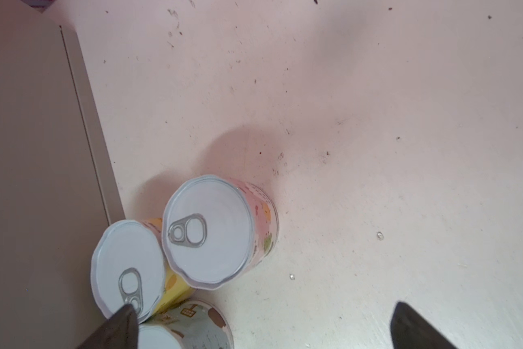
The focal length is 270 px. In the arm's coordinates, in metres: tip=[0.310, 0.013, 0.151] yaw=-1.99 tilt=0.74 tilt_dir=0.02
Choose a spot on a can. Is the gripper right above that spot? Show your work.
Can: at (220, 218)
Where the gripper would land: (318, 260)
Gap right in the image: about -0.059 m
Gap up in the image: about 0.032 m
Image right, in the arm's axes = (cos(yaw), sin(yaw)) = (cos(-1.99), sin(-1.99)) = (-0.407, -0.913)
Image up, in the arm's axes = (-sin(yaw), cos(yaw)) = (0.913, -0.407)
Move = gap right * image right + gap up * image up = -0.059 * (-0.407, -0.913) + 0.032 * (0.913, -0.407) = (0.053, 0.041) m
Goal = tip + move = (0.310, 0.013) + (0.053, 0.041) = (0.363, 0.054) m
Length of the move = sqrt(0.053^2 + 0.041^2) = 0.067 m
Lined up (within 0.02 m)? 0.067 >= 0.02, so no
